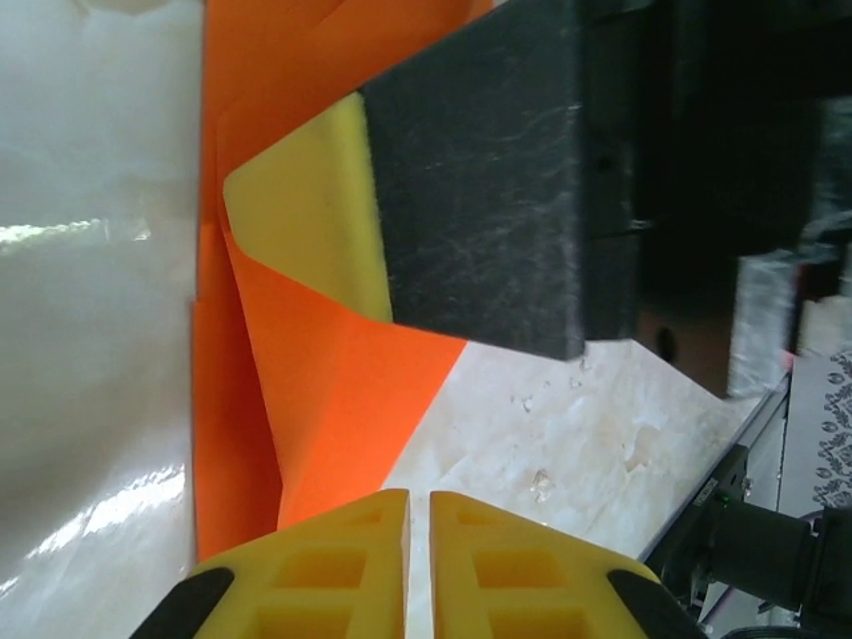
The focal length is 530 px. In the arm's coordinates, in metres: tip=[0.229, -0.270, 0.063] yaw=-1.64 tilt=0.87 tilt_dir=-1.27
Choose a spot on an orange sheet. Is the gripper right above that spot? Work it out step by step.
Orange sheet: at (312, 393)
Where the gripper would land: (271, 442)
Error right in the image ~ 0.012 m
Error up in the image ~ 0.010 m
Image right, in the arm's axes = (cos(yaw), sin(yaw)) = (cos(-1.64), sin(-1.64)) = (-0.069, -0.998)
Image up, in the arm's axes = (-sin(yaw), cos(yaw)) = (0.998, -0.069)
Move = error right * image right + error up * image up = 0.012 * (-0.069, -0.998) + 0.010 * (0.998, -0.069) = (0.009, -0.013) m
Goal = tip + move = (0.229, -0.270) + (0.009, -0.013) = (0.238, -0.283) m
Length of the move = sqrt(0.009**2 + (-0.013)**2) = 0.016 m
Lined up (within 0.02 m)? 0.016 < 0.02, so yes
